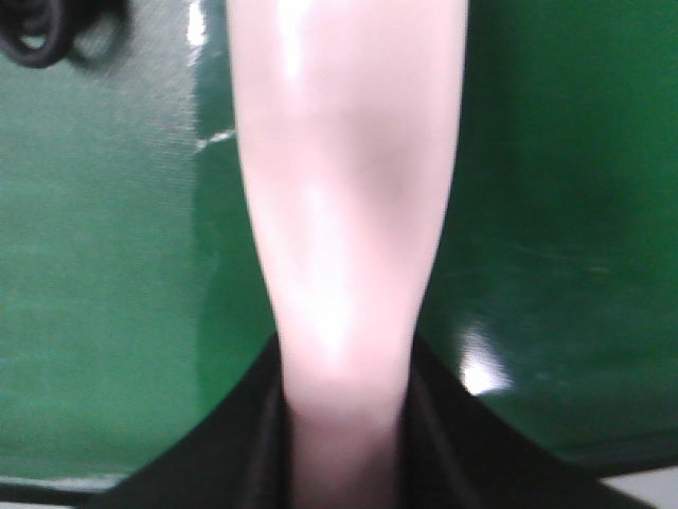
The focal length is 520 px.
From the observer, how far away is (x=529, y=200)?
0.163 m

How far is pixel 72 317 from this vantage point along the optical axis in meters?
0.180

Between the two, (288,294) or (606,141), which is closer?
(288,294)

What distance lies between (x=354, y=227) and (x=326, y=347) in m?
0.026

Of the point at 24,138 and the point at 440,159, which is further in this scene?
the point at 24,138

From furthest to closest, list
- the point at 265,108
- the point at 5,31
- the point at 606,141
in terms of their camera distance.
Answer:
the point at 606,141 → the point at 5,31 → the point at 265,108

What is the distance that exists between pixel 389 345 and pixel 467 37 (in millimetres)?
89

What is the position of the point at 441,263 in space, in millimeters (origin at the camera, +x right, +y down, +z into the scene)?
(31, 8, 163)

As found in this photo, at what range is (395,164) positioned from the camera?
0.286ft

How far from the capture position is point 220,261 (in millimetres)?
155

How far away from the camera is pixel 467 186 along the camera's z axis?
0.162 metres

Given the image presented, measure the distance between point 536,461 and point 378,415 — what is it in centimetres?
2.6

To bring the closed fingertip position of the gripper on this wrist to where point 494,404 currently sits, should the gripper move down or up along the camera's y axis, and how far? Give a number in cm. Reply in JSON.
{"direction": "down", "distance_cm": 2.9}

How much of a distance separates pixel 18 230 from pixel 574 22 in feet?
0.582

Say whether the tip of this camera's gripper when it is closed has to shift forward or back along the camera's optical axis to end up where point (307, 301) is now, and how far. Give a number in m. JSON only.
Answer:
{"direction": "back", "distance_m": 0.029}

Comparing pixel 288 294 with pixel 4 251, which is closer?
pixel 288 294

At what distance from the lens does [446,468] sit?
6.9 cm

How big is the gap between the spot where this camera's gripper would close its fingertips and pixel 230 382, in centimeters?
7.5

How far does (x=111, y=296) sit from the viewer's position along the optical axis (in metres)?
0.177

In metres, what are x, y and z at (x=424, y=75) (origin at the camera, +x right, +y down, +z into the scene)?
(0.014, -0.026, 0.085)

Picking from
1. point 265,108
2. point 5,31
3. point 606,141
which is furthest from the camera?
point 606,141

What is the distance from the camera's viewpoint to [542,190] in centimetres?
16.2

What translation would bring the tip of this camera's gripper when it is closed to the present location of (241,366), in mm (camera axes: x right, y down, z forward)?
(-35, 15, 62)

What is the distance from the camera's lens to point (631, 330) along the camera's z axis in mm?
180

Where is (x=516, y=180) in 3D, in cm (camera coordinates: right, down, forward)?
(5.3, -1.7, 16.0)

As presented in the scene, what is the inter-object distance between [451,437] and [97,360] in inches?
5.91

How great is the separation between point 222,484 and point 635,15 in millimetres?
149
